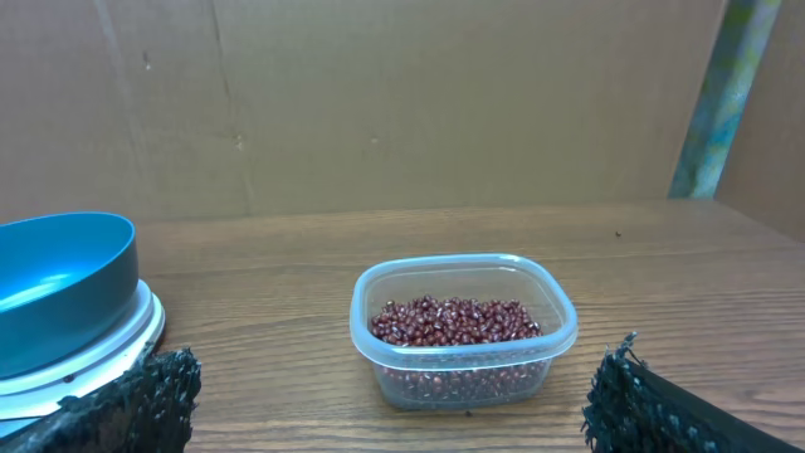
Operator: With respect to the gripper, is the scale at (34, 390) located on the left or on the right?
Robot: left
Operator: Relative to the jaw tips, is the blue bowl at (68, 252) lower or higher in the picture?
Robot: higher
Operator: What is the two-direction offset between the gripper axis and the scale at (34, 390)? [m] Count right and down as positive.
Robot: (-0.264, 0.159)
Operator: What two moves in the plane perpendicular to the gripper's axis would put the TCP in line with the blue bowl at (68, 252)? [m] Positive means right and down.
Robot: (-0.316, 0.112)
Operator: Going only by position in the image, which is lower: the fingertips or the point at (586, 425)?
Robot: the point at (586, 425)
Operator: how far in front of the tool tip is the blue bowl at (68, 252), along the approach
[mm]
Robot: 264
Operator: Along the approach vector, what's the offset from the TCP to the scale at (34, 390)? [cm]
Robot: 14.3
